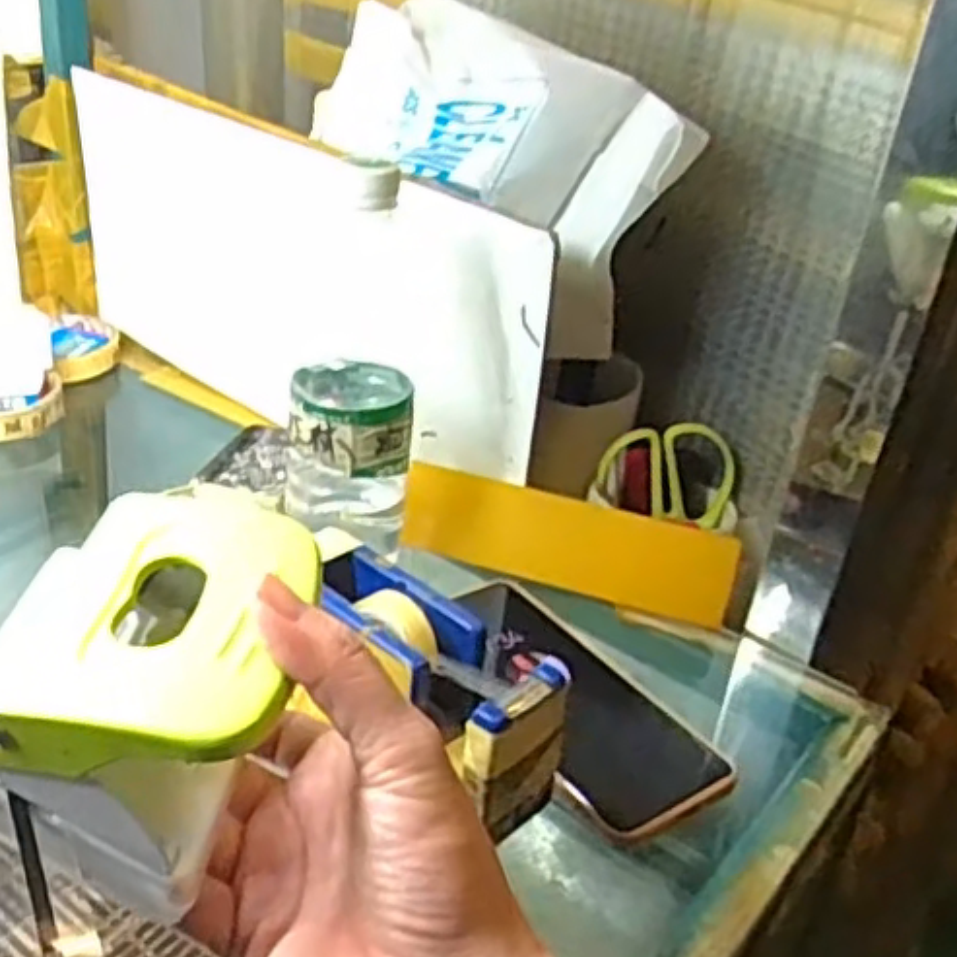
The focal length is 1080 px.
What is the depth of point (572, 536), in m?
0.613
